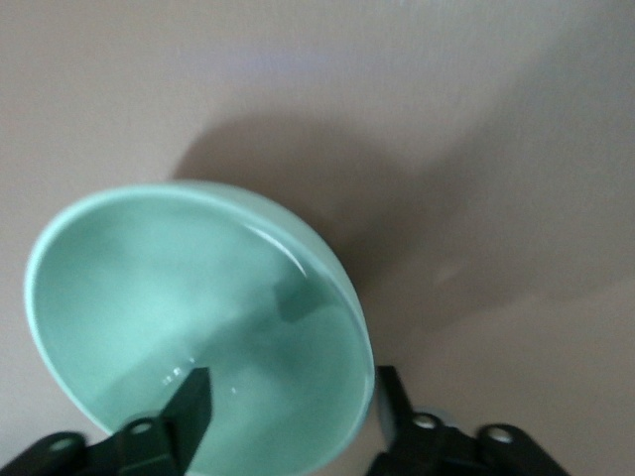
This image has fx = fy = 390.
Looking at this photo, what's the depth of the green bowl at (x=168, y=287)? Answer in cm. 17.7 cm.
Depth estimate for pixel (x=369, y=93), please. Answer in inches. 5.8 in.
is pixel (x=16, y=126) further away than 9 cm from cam Yes.
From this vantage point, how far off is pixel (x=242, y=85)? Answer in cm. 15.2 cm.
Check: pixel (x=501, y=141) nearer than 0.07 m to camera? No.
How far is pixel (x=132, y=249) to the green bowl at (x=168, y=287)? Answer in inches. 1.0 in.
